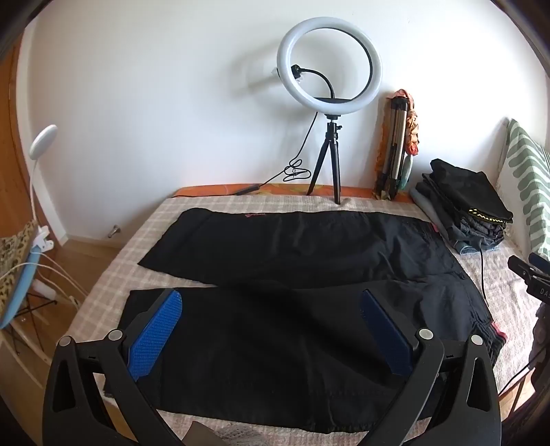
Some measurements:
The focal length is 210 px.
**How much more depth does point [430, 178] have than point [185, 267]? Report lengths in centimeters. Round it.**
Behind point [185, 267], at a greater camera distance, sits point [430, 178], by 12 centimetres.

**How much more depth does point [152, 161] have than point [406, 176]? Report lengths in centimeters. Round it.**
Behind point [406, 176], at a greater camera distance, sits point [152, 161], by 16 centimetres.

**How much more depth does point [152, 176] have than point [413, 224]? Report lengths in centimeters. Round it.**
Behind point [413, 224], at a greater camera distance, sits point [152, 176], by 25 centimetres.

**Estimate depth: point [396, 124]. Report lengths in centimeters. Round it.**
In camera coordinates, point [396, 124] has a depth of 45 centimetres.

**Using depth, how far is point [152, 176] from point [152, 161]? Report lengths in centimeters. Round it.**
The actual distance between point [152, 176] and point [152, 161] is close to 6 centimetres.

